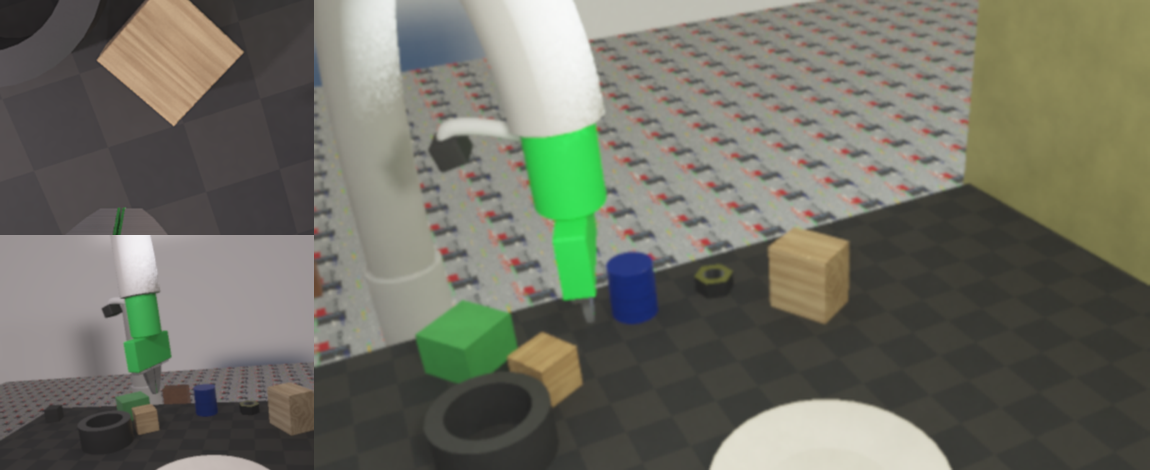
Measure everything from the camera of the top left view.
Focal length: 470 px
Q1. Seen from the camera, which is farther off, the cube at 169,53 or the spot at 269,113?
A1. It would be the spot at 269,113.

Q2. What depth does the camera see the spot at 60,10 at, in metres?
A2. 0.197 m from the camera.

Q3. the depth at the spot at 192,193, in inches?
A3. About 10.9 in from the camera.

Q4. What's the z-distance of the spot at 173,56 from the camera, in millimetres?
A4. 206 mm or so.

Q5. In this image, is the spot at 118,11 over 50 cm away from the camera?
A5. Nope

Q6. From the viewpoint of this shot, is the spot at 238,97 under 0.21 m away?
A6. Nope

